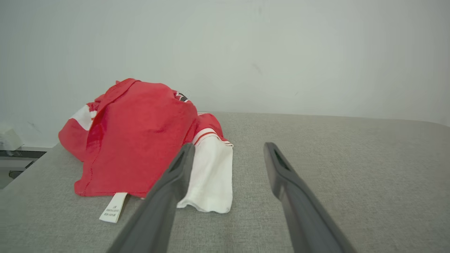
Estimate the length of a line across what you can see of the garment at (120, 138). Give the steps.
Actual size ≈ 27.8 cm
Edges: (60, 131), (232, 153)
Apparent size = √((232 - 60)² + (153 - 131)²) = 173 px
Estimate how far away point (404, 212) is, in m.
0.185
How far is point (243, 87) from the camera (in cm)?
59.6
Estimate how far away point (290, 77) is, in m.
0.584
